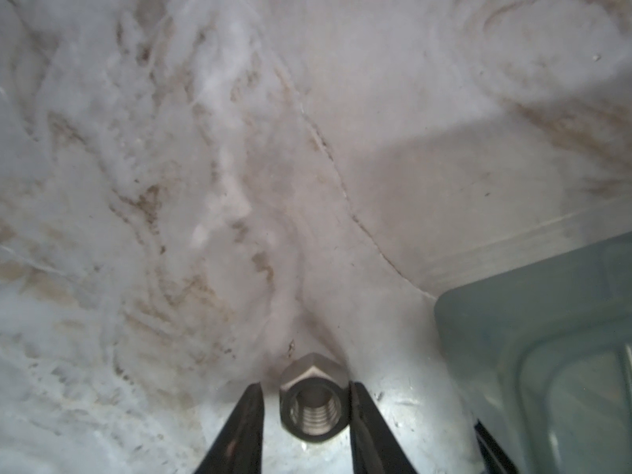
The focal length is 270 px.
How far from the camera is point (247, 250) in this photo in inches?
3.74

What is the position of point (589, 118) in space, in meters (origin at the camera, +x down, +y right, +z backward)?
(-0.037, 0.091, -0.094)

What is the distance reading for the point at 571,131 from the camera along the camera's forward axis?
94 millimetres

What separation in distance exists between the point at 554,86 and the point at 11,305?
20.5 cm

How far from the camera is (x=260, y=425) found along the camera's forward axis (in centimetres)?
8.4

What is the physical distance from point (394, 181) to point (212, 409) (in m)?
0.104

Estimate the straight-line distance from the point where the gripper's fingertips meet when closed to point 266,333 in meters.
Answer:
0.027

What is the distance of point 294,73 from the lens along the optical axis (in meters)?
0.092

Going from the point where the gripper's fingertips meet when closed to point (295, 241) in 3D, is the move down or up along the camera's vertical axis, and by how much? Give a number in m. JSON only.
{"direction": "up", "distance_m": 0.053}

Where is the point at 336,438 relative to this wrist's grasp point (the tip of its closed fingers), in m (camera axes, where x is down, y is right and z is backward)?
(0.017, 0.011, -0.008)

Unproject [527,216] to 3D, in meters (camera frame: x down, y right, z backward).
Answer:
(-0.006, 0.073, -0.096)

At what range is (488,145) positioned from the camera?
0.094 metres

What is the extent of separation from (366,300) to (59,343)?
4.59 inches

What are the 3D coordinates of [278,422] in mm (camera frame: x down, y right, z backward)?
(67, -15, -99)

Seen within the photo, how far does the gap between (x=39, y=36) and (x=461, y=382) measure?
0.185 meters

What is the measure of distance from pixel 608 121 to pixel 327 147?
94mm

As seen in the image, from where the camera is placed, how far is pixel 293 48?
0.091m

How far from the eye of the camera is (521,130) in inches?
3.69

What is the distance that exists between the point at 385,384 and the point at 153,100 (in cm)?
12.6

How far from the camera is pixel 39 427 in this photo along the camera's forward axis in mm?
98

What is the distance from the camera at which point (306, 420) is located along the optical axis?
9.2 cm

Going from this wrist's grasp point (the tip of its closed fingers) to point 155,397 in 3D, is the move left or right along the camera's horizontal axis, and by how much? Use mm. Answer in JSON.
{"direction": "left", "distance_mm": 58}
